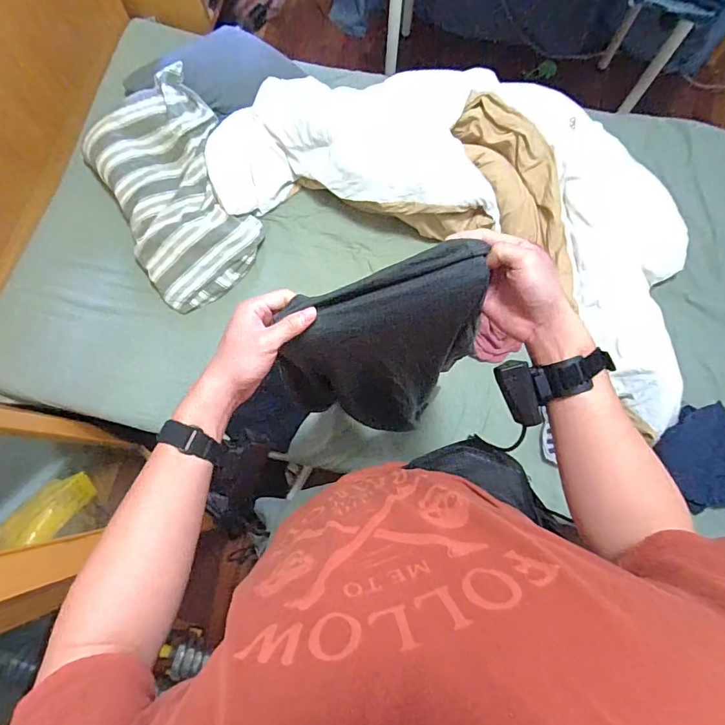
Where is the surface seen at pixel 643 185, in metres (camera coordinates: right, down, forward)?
(0.804, -0.505, 1.246)

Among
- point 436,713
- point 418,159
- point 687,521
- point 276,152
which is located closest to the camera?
point 436,713

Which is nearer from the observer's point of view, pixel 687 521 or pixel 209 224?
pixel 687 521

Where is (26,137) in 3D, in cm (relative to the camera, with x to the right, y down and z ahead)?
(-95.0, -63.6, 123.1)

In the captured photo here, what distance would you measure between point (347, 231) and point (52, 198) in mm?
893

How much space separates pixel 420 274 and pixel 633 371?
2.890 feet

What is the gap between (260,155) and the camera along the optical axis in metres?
1.26

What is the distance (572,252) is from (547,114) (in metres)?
0.41

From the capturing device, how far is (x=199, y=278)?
119.5 cm

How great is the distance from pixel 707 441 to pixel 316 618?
1.20 metres

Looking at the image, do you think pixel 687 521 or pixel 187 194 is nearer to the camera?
pixel 687 521

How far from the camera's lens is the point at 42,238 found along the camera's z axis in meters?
1.24

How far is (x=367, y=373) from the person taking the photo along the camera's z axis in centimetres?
62.2

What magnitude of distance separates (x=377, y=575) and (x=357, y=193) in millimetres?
1044

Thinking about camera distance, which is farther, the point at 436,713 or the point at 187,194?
the point at 187,194

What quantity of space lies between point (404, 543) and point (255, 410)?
782mm

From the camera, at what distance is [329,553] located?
35.5 centimetres

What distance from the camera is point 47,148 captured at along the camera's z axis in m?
1.30

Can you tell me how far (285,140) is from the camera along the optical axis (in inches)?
48.32

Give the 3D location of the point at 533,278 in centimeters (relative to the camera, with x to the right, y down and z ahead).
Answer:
(16.8, -8.2, 42.9)

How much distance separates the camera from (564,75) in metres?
2.14

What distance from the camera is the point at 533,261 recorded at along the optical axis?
1.410 feet

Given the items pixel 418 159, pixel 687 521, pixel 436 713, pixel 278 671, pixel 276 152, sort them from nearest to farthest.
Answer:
pixel 436 713 < pixel 278 671 < pixel 687 521 < pixel 418 159 < pixel 276 152
